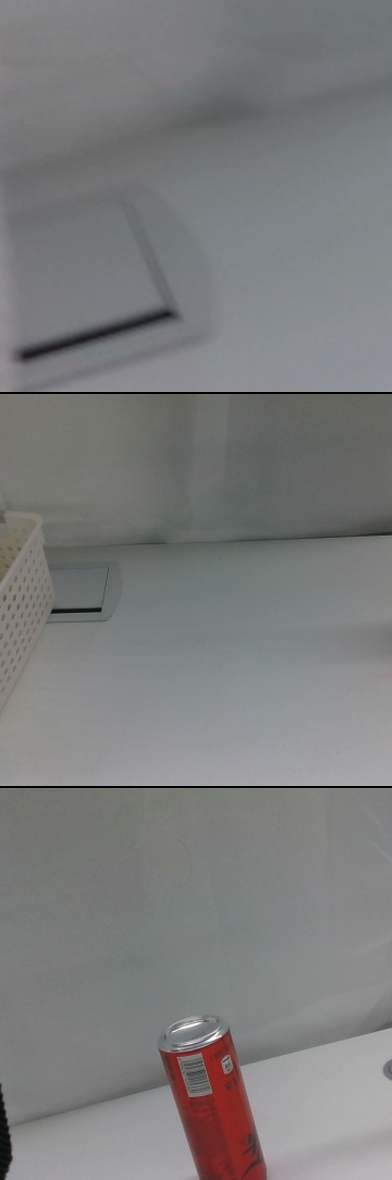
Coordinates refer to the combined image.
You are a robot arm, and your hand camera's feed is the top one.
Of pixel [117, 381] and pixel [114, 100], the one in front from the camera's view is pixel [117, 381].
From the lens, pixel [332, 214] is about 0.509m away.
Of pixel [320, 242] and pixel [252, 61], the one nearer the lens is pixel [320, 242].
Going straight from pixel [117, 381] to pixel [332, 214] covers 0.128m.
Looking through the camera, pixel [74, 332] is about 0.475m away.
Relative to the camera, pixel [240, 260] sits at a depth of 0.494m.
